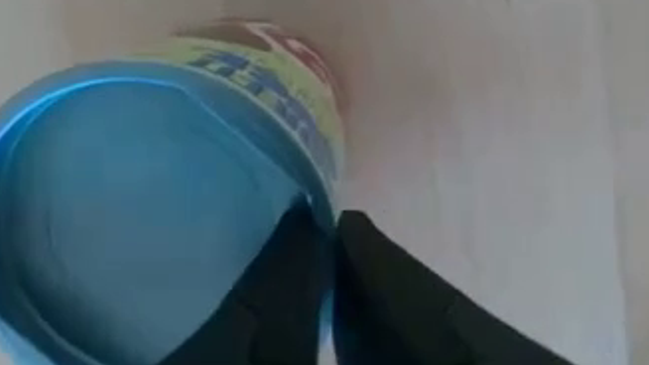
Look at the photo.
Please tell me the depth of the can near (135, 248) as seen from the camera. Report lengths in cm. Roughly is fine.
12 cm
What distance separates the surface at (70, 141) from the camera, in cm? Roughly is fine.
11 cm
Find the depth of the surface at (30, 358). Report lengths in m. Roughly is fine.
0.12 m
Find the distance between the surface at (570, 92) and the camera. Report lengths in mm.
163 mm
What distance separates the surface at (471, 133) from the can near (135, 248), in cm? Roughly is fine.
9 cm
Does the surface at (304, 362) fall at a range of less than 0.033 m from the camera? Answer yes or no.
no
